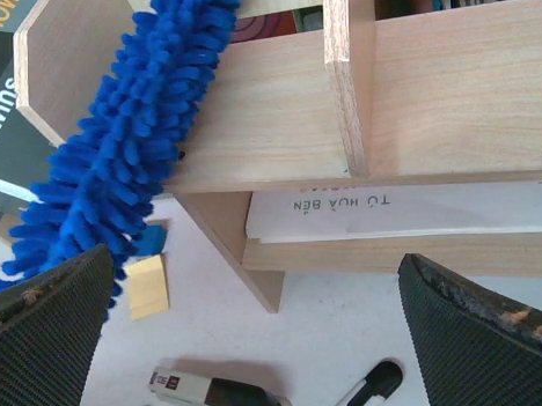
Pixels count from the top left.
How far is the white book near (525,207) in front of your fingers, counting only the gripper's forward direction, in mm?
139 mm.

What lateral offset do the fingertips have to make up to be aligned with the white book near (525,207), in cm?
20.0 cm to the right.

